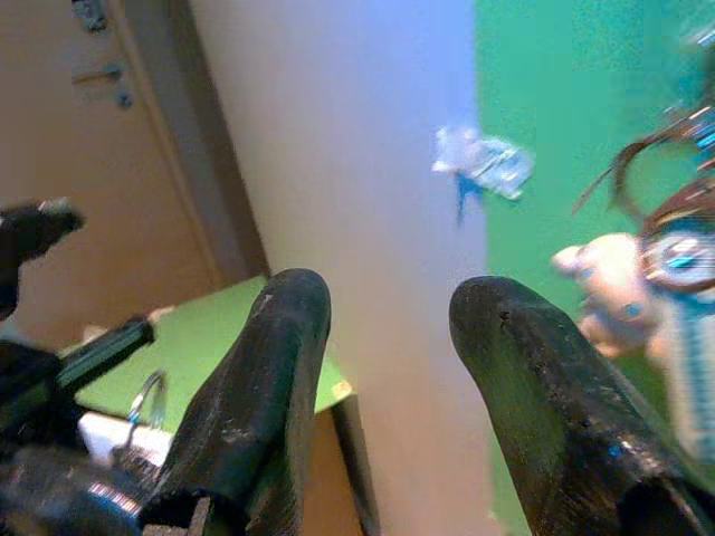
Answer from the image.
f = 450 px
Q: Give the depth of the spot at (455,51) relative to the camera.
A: It's 0.217 m away.
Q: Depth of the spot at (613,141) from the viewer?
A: That's 0.145 m.
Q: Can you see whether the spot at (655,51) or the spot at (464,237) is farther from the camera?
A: The spot at (464,237) is the farther one.
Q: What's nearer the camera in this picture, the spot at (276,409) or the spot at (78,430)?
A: Should be the spot at (276,409).
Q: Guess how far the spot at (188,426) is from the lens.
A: Around 0.061 m.
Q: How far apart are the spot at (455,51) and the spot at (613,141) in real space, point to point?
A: Roughly 0.101 m in a straight line.
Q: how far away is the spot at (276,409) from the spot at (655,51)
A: I get 0.140 m.
